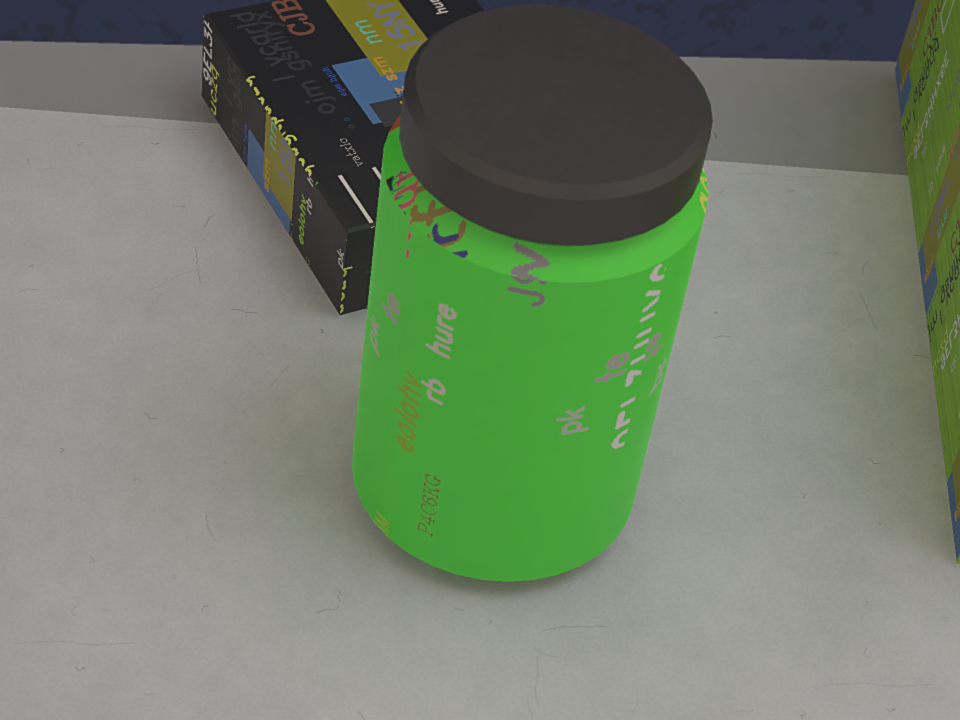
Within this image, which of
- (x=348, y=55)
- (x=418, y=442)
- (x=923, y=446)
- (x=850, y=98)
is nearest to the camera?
(x=418, y=442)

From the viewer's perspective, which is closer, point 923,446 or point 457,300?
point 457,300

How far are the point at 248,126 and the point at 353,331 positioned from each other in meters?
0.067

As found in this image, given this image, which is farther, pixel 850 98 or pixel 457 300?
pixel 850 98

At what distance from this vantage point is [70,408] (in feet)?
1.576

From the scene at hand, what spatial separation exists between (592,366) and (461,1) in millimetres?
186

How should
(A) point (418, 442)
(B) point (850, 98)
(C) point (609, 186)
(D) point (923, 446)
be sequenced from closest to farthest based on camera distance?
(C) point (609, 186) < (A) point (418, 442) < (D) point (923, 446) < (B) point (850, 98)

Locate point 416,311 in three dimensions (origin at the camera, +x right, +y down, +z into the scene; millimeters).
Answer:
(-12, -9, 408)

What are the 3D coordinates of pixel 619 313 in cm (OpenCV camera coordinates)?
(2.7, -0.9, 40.0)

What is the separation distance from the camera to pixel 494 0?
88.6 cm

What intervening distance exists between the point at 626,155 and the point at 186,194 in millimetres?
183

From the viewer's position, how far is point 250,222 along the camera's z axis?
533 millimetres

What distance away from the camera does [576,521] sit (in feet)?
1.453

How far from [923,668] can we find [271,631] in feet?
0.464

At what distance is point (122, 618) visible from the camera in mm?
440

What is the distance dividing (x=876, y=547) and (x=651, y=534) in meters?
0.052

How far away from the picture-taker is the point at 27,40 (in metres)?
0.874

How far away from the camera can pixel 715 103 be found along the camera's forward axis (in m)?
0.594

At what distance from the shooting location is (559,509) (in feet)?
1.434

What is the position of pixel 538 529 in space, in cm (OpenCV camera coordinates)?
(1.2, 3.6, 44.0)

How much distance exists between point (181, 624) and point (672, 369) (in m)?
0.142

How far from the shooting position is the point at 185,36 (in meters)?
0.881
